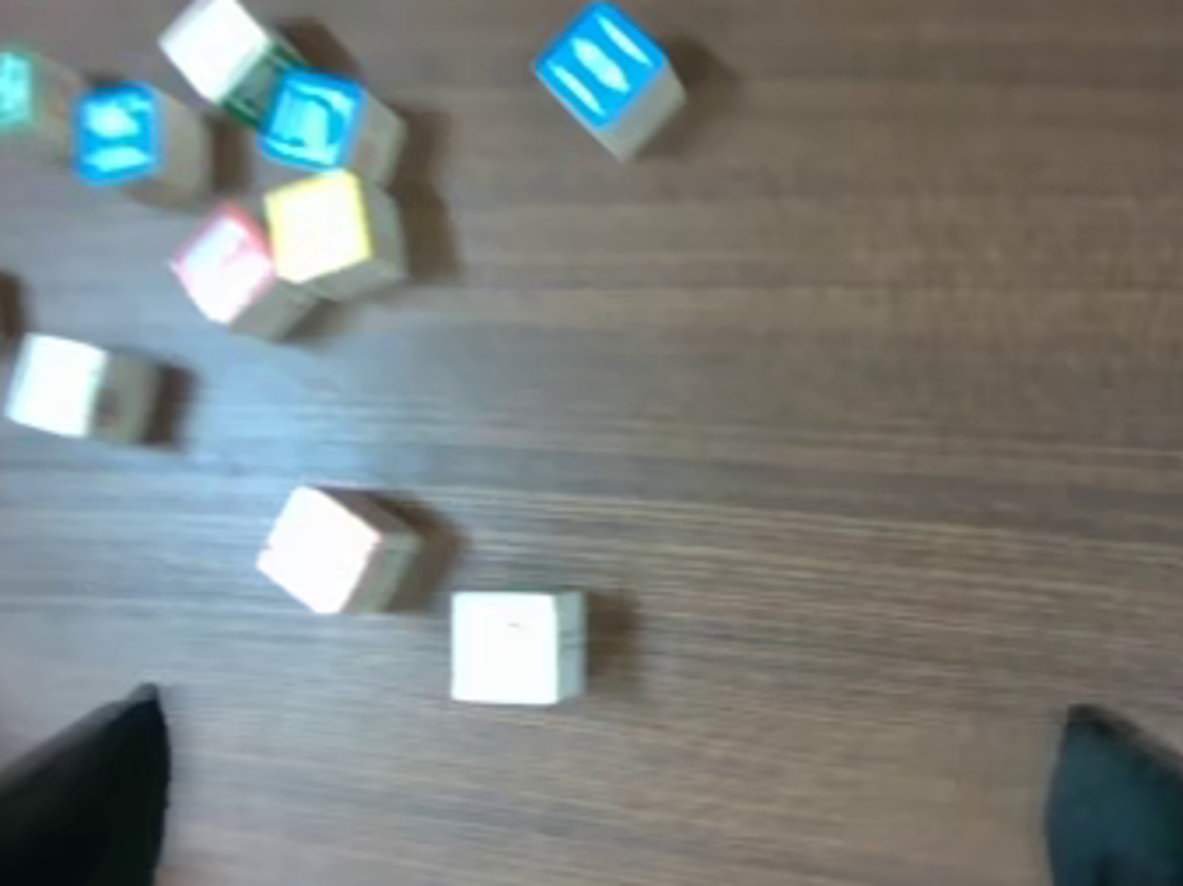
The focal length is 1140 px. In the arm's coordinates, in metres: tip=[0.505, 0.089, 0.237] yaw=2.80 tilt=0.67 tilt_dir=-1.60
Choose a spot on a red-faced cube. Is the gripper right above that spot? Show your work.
Red-faced cube: pixel (250, 299)
Where the gripper would land: (812, 629)
Gap right in the picture ≈ -0.169 m
Gap up in the picture ≈ 0.100 m
Picture right, in the arm's axes = (cos(yaw), sin(yaw)) = (cos(2.80), sin(2.80)) = (-0.942, 0.335)
Picture up, in the arm's axes = (-sin(yaw), cos(yaw)) = (-0.335, -0.942)
Move = gap right · picture right + gap up · picture up = -0.169 · (-0.942, 0.335) + 0.100 · (-0.335, -0.942) = (0.126, -0.151) m
Goal = tip + move = (0.505, 0.089) + (0.126, -0.151) = (0.631, -0.062) m
Length of the move = √(0.126² + (-0.151)²) = 0.197 m
Lined up (within 0.02 m)? 0.197 ≥ 0.02, so no
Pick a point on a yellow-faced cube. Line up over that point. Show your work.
Yellow-faced cube: pixel (334, 218)
Where the gripper would land: (812, 629)
Gap right in the picture ≈ -0.141 m
Gap up in the picture ≈ 0.124 m
Picture right, in the arm's axes = (cos(yaw), sin(yaw)) = (cos(2.80), sin(2.80)) = (-0.942, 0.335)
Picture up, in the arm's axes = (-sin(yaw), cos(yaw)) = (-0.335, -0.942)
Move = gap right · picture right + gap up · picture up = -0.141 · (-0.942, 0.335) + 0.124 · (-0.335, -0.942) = (0.091, -0.164) m
Goal = tip + move = (0.505, 0.089) + (0.091, -0.164) = (0.596, -0.075) m
Length of the move = √(0.091² + (-0.164)²) = 0.188 m
Lined up to begin with (within 0.02 m)? 0.188 ≥ 0.02, so no
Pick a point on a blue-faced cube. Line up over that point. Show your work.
Blue-faced cube: pixel (600, 68)
Where the gripper would land: (812, 629)
Gap right in the picture ≈ -0.055 m
Gap up in the picture ≈ 0.164 m
Picture right, in the arm's axes = (cos(yaw), sin(yaw)) = (cos(2.80), sin(2.80)) = (-0.942, 0.335)
Picture up, in the arm's axes = (-sin(yaw), cos(yaw)) = (-0.335, -0.942)
Move = gap right · picture right + gap up · picture up = -0.055 · (-0.942, 0.335) + 0.164 · (-0.335, -0.942) = (-0.003, -0.173) m
Goal = tip + move = (0.505, 0.089) + (-0.003, -0.173) = (0.502, -0.084) m
Length of the move = √((-0.003)² + (-0.173)²) = 0.173 m
Lined up to begin with (within 0.02 m)? 0.173 ≥ 0.02, so no
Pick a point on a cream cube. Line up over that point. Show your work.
Cream cube: pixel (516, 628)
Where the gripper would land: (812, 629)
Gap right in the picture ≈ -0.080 m
Gap up in the picture ≈ 0.000 m
Picture right, in the arm's axes = (cos(yaw), sin(yaw)) = (cos(2.80), sin(2.80)) = (-0.942, 0.335)
Picture up, in the arm's axes = (-sin(yaw), cos(yaw)) = (-0.335, -0.942)
Move = gap right · picture right + gap up · picture up = -0.080 · (-0.942, 0.335) + 0.000 · (-0.335, -0.942) = (0.075, -0.027) m
Goal = tip + move = (0.505, 0.089) + (0.075, -0.027) = (0.580, 0.062) m
Length of the move = √(0.075² + (-0.027)²) = 0.080 m
Lined up to begin with (within 0.02 m)? 0.080 ≥ 0.02, so no
